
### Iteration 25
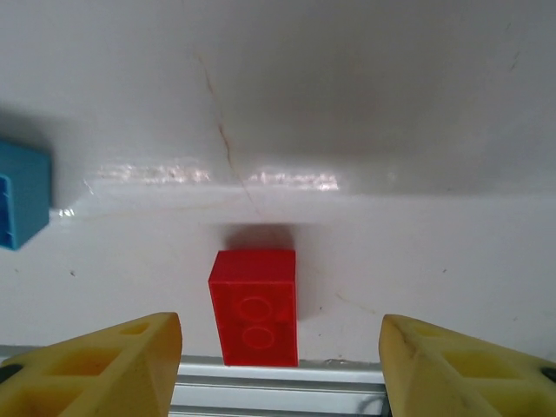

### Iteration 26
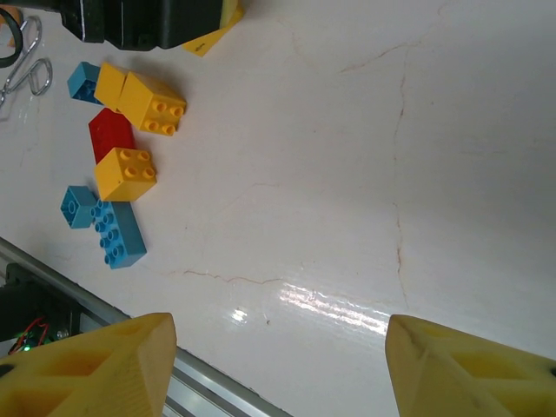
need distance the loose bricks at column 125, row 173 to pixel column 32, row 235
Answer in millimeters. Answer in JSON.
{"result_mm": 282}
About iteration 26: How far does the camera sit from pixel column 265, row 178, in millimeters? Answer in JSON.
{"result_mm": 228}
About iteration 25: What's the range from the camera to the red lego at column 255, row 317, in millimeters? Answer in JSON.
{"result_mm": 132}
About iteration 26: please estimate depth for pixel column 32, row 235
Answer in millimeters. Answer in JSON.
{"result_mm": 455}
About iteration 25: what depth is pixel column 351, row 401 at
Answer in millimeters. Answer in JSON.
{"result_mm": 193}
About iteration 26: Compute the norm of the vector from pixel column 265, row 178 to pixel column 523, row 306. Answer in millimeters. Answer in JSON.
{"result_mm": 154}
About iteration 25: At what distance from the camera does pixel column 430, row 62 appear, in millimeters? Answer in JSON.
{"result_mm": 105}
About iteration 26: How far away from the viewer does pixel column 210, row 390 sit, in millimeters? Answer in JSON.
{"result_mm": 264}
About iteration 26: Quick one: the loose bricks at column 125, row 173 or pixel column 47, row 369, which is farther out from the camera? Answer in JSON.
{"result": "loose bricks at column 125, row 173"}
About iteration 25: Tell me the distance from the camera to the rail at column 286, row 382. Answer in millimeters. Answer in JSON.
{"result_mm": 187}
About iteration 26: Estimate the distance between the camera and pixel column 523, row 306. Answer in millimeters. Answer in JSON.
{"result_mm": 148}
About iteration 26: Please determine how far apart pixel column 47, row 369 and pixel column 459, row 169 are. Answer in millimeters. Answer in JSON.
{"result_mm": 170}
